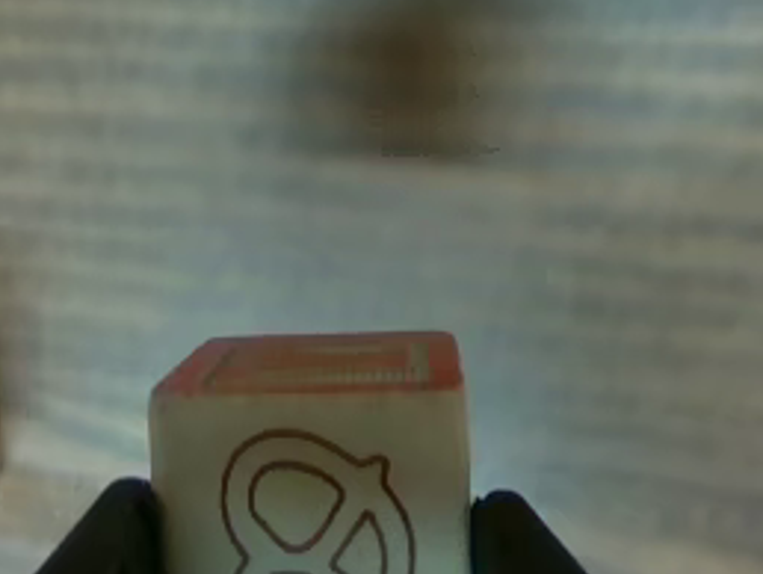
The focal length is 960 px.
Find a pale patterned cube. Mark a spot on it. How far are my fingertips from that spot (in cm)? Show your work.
Where the fingertips would meet: at (346, 538), depth ~ 9.5 cm
Pale patterned cube: at (309, 424), depth ~ 8.7 cm
Ahead = object depth - fingertip depth = 8.7 - 9.5 = -0.8 cm
Right of the fingertips ~ -0.3 cm
Down from the fingertips ~ -1.3 cm
Distance = sqrt(ahead**2 + right**2 + down**2) = sqrt((-0.8)**2 + (-0.3)**2 + (-1.3)**2) = 1.6 cm
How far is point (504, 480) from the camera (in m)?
0.17
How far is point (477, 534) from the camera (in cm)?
8.6
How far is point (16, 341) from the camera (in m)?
0.17
